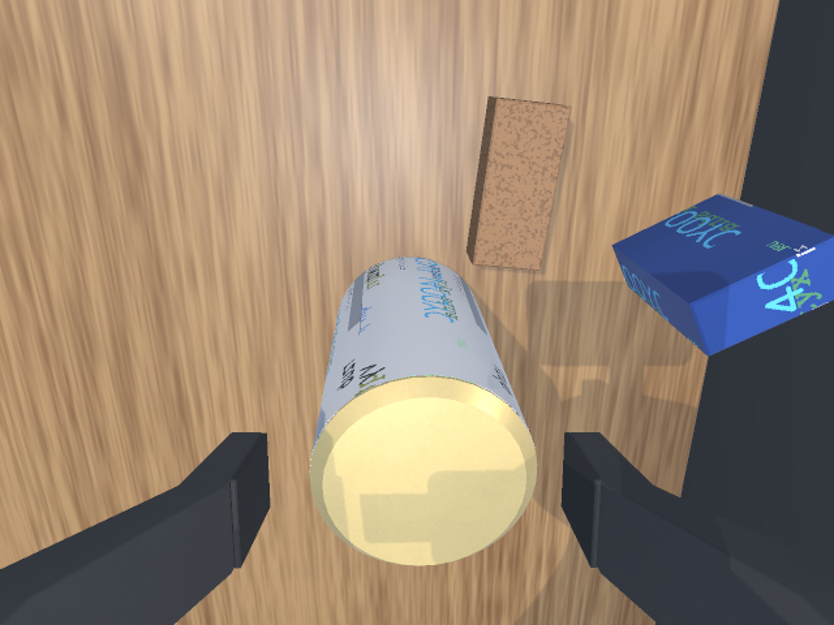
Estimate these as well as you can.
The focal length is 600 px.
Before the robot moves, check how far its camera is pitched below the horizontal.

68 deg

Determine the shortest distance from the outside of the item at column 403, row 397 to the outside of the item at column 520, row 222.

1.0 cm

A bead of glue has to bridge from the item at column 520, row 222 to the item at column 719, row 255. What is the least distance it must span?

3.7 cm

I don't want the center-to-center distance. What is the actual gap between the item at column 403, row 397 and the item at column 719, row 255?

6.7 cm

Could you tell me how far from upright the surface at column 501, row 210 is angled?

90 deg

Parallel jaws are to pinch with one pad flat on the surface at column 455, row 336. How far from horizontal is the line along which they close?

0 deg

